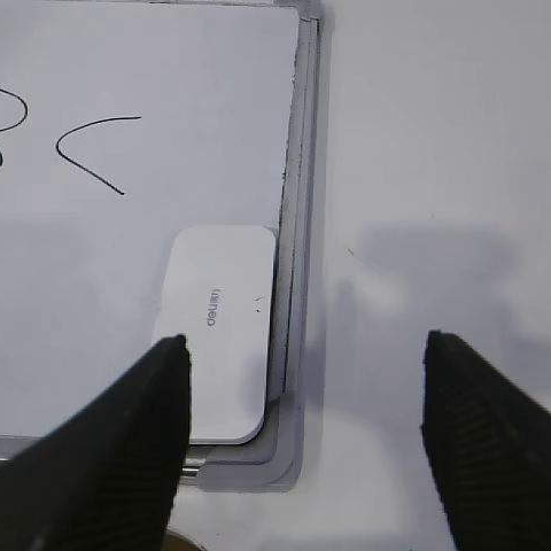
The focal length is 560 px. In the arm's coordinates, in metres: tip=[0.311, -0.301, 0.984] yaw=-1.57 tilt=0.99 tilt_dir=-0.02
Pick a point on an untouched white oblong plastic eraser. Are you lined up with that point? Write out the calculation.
Untouched white oblong plastic eraser: at (217, 292)
Spot straight below the gripper: (286, 514)
Gap right in the image ≈ -0.040 m
Gap up in the image ≈ 0.109 m
Image right, in the arm's axes = (cos(yaw), sin(yaw)) = (cos(-1.57), sin(-1.57)) = (0.001, -1.000)
Image up, in the arm's axes = (-sin(yaw), cos(yaw)) = (1.000, 0.001)
Move = gap right × image right + gap up × image up = -0.040 × (0.001, -1.000) + 0.109 × (1.000, 0.001) = (0.109, 0.040) m
Target = tip + move = (0.311, -0.301) + (0.109, 0.040) = (0.420, -0.261) m
Distance to move = √(0.109² + 0.040²) = 0.116 m
Lined up (within 0.02 m)? 0.116 ≥ 0.02, so no
